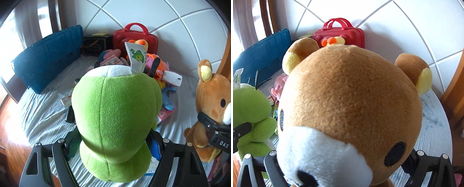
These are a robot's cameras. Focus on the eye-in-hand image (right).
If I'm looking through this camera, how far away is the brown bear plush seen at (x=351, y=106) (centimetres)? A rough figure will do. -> 5 centimetres
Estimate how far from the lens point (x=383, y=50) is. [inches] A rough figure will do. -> 22 inches
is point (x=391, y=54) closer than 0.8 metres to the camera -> Yes
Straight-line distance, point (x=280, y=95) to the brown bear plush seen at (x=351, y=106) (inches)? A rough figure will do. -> 15 inches
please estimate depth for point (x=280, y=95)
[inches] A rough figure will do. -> 13 inches
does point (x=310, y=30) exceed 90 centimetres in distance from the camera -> No
